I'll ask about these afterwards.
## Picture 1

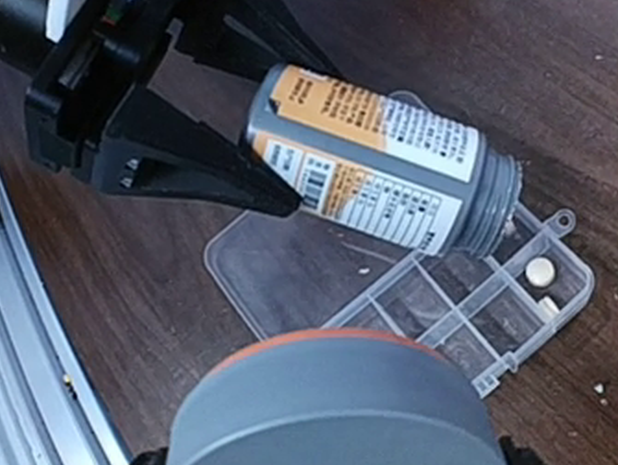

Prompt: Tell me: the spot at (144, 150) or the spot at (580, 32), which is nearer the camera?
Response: Should be the spot at (144, 150).

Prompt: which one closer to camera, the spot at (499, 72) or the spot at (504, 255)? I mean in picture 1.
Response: The spot at (504, 255) is nearer the lens.

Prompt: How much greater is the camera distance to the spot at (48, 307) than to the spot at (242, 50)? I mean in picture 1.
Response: 12.7 centimetres.

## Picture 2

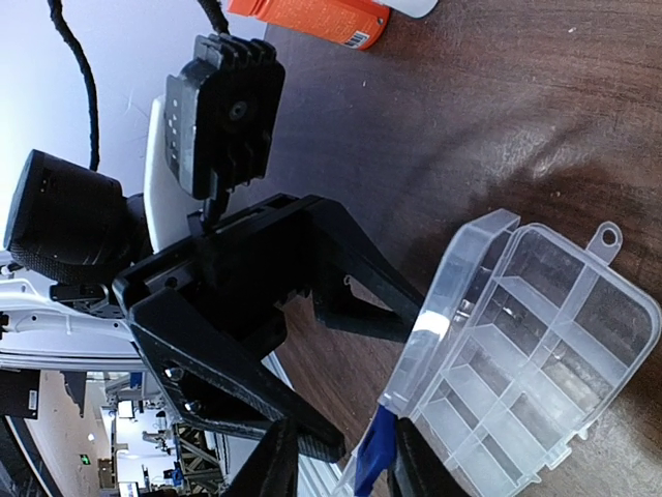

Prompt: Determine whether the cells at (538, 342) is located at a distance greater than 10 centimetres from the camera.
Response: yes

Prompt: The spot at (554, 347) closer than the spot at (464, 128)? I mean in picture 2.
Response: yes

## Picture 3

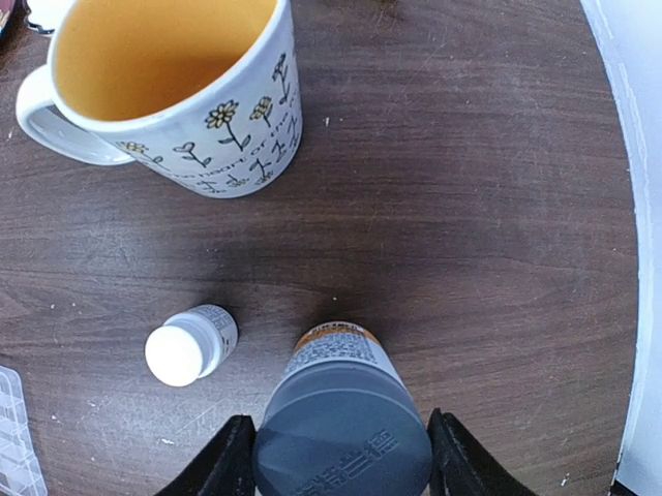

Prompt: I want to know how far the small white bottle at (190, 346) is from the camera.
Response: Approximately 13.8 centimetres.

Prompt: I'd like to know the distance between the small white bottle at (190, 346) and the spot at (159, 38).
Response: It's about 13.8 centimetres.

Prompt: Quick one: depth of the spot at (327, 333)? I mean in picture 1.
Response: Estimated at 8.5 centimetres.

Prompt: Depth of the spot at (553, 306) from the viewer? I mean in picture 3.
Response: I'd estimate 20.7 centimetres.

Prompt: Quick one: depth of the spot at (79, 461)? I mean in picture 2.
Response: The depth is 352.6 centimetres.

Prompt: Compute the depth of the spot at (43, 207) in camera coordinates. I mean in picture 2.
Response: 12.8 centimetres from the camera.

